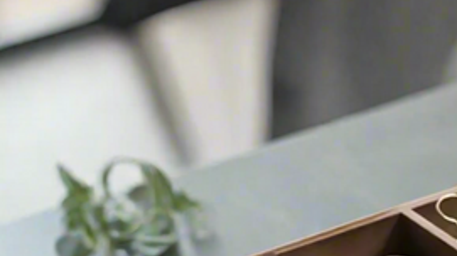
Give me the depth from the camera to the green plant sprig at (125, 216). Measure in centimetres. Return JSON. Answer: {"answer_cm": 111}
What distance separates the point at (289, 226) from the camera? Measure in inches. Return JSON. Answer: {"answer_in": 44}
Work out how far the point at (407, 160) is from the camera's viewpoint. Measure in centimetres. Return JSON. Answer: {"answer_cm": 118}
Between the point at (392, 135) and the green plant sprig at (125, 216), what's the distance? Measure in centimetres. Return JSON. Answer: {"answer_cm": 16}
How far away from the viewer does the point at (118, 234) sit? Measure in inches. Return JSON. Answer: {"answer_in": 43}
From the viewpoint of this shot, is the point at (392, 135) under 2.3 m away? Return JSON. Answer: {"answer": true}
